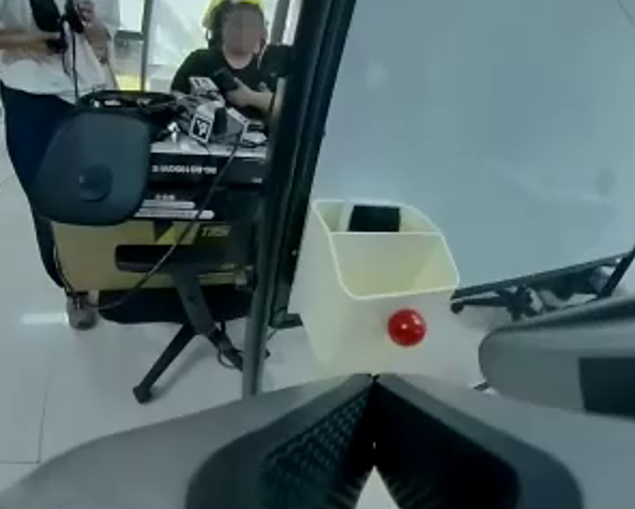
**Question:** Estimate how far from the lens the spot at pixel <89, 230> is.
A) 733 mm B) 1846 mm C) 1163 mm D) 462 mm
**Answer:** A

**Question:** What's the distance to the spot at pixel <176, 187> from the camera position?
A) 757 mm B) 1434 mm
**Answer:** A

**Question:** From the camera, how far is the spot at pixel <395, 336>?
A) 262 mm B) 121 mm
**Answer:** A

